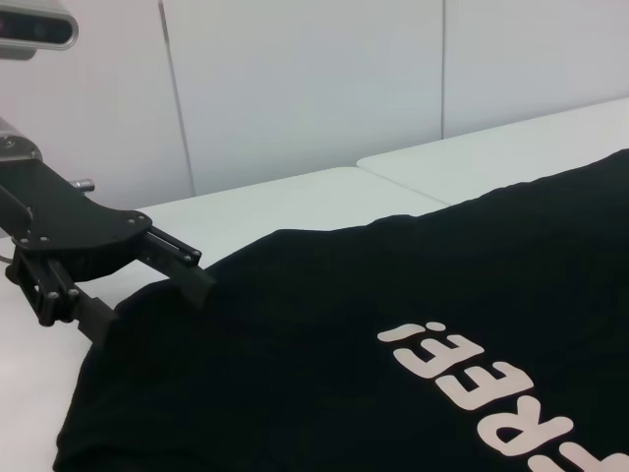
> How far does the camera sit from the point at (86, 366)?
The camera is 40.3 cm from the point at (86, 366).
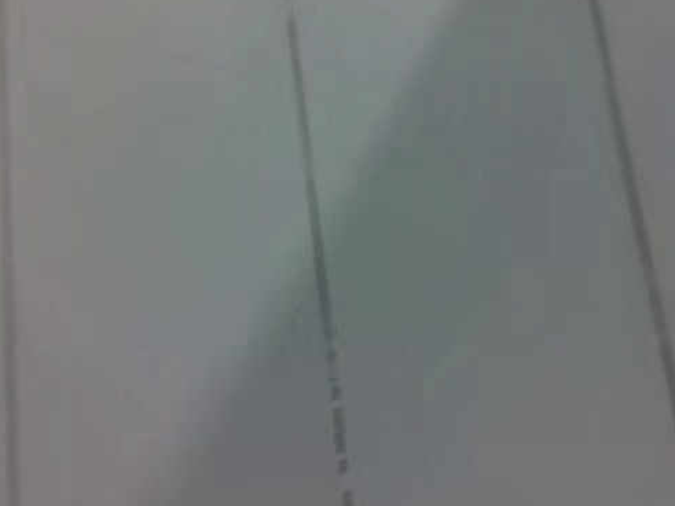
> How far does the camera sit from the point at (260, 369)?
The camera is 70.2 cm from the point at (260, 369).
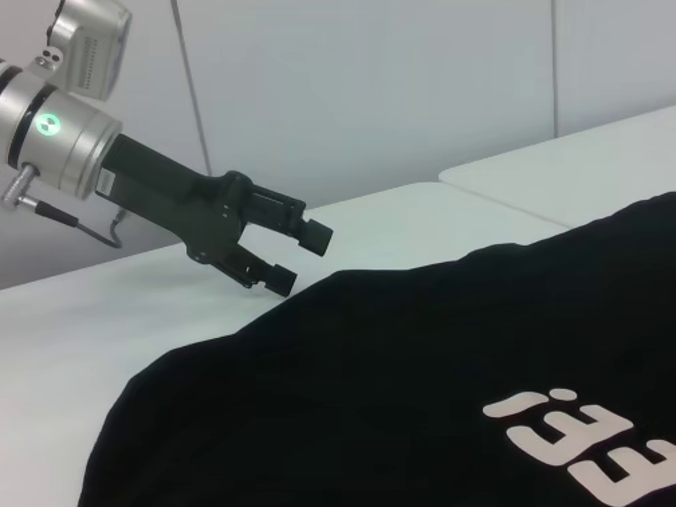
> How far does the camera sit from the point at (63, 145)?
The camera is 50.0 cm from the point at (63, 145).
